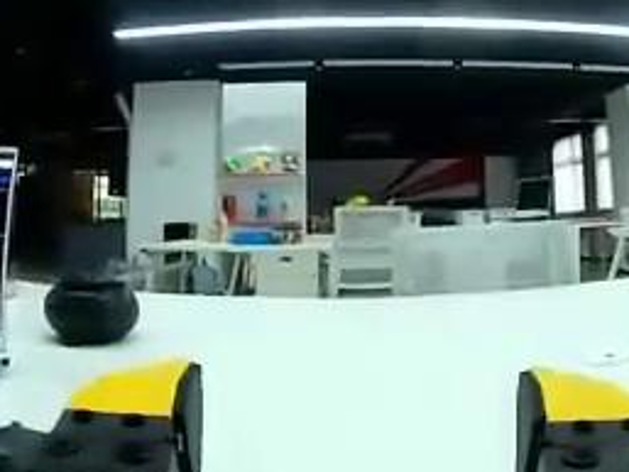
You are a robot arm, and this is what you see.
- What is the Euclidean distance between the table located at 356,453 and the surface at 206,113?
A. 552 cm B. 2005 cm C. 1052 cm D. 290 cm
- A
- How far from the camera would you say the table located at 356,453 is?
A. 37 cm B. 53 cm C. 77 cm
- A
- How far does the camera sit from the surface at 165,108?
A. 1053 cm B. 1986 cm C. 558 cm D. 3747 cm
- C
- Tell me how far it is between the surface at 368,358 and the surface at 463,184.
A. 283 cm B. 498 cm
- B
